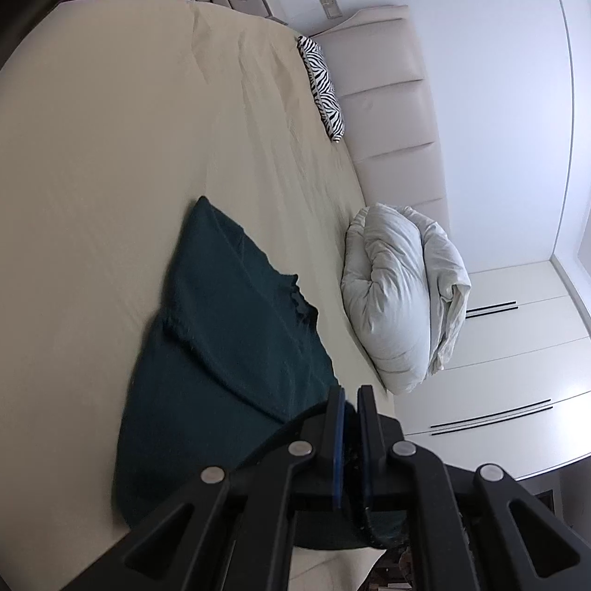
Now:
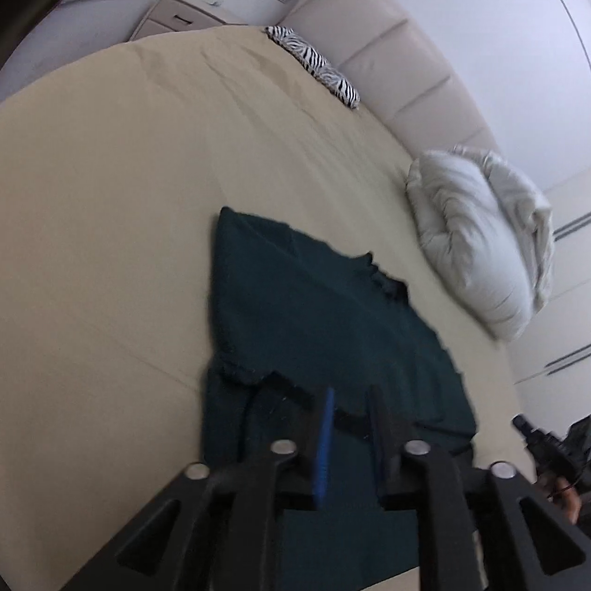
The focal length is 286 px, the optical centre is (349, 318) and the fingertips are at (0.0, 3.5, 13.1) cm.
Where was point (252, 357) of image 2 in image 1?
[190, 320]
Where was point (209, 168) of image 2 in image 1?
[203, 156]
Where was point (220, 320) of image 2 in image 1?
[173, 284]
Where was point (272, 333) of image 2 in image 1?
[207, 308]
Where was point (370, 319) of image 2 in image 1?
[281, 328]
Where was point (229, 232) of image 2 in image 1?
[199, 218]
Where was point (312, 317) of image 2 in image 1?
[239, 309]
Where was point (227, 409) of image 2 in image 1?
[161, 352]
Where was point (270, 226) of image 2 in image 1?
[230, 225]
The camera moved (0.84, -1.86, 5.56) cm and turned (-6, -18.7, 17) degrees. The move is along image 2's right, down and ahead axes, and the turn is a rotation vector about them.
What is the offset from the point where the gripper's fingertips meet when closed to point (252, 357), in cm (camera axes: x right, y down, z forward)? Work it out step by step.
Match in image 1: (190, 320)
Lens distortion: too large to triangulate
Depth by eye ≈ 17.7 cm
Right of the camera ≈ -6.3 cm
Down from the camera ≈ 2.6 cm
Offset = (right, down, depth) - fingertips = (-6.3, 2.6, 17.7) - (0.0, 3.5, 13.1) = (-6.3, -0.9, 4.6) cm
Would the fingertips close on that exact spot? no
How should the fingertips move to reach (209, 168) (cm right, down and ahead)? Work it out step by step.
Match in image 1: (203, 156)
Lens distortion: too large to triangulate
Depth by eye ≈ 22.0 cm
Right of the camera ≈ -13.3 cm
Down from the camera ≈ -14.2 cm
Offset = (right, down, depth) - fingertips = (-13.3, -14.2, 22.0) - (0.0, 3.5, 13.1) = (-13.3, -17.7, 8.9) cm
Would the fingertips close on that exact spot? no
